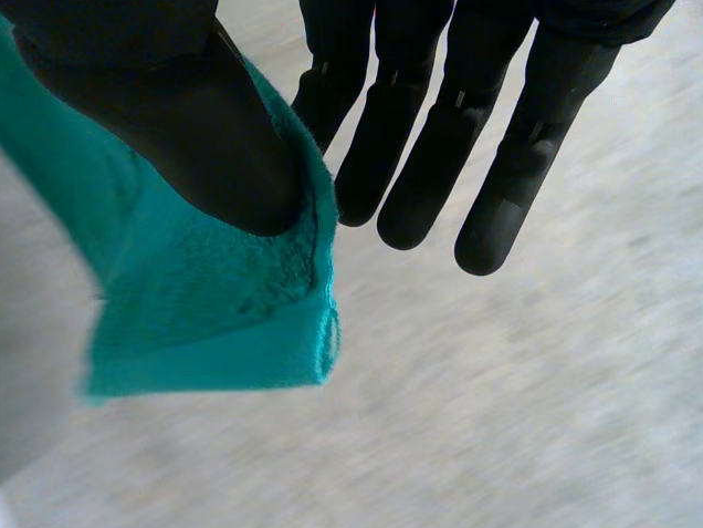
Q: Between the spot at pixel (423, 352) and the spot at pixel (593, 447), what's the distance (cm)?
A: 26.3 cm
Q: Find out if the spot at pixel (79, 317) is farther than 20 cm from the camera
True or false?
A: true
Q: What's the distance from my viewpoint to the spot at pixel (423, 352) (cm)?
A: 54.6 cm
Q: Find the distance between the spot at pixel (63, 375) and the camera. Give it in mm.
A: 469 mm
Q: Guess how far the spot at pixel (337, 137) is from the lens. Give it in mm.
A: 560 mm
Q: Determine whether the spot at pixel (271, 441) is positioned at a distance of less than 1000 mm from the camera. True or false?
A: true
